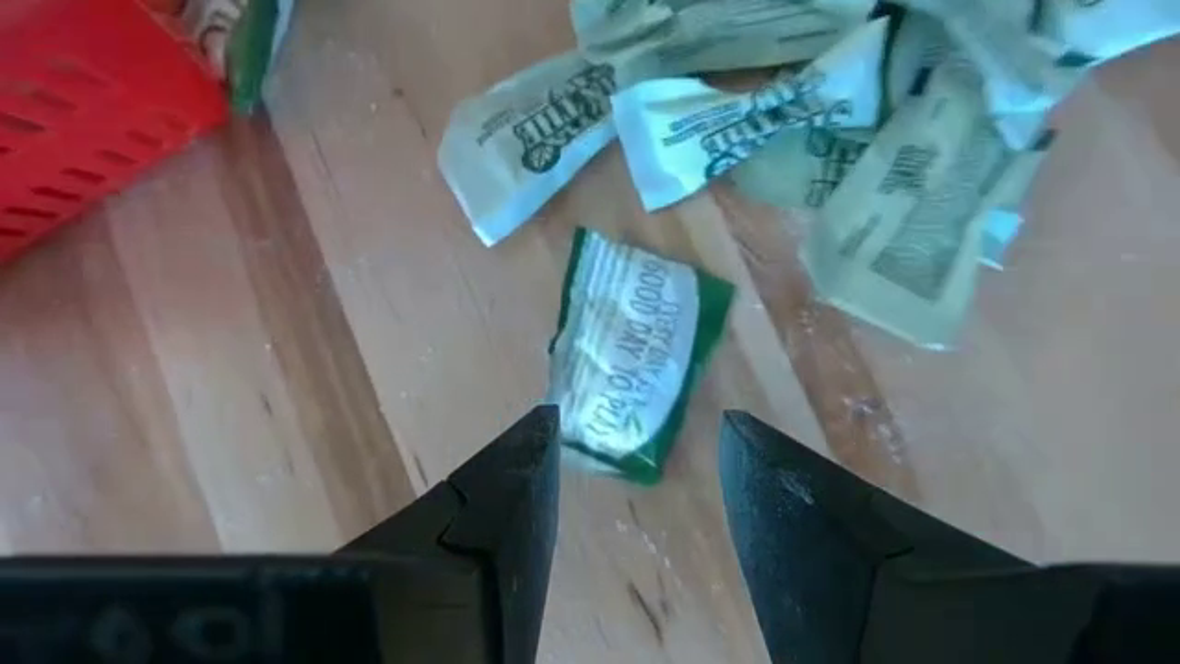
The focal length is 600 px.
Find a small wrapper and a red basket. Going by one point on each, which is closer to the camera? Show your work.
Small wrapper: pixel (646, 305), depth ≈ 13.3 cm
Red basket: pixel (113, 94), depth ≈ 11.2 cm
Compare the depths: 11.2 < 13.3
Answer: red basket
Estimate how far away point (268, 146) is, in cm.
14.0
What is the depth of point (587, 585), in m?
0.13
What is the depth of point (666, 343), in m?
0.13
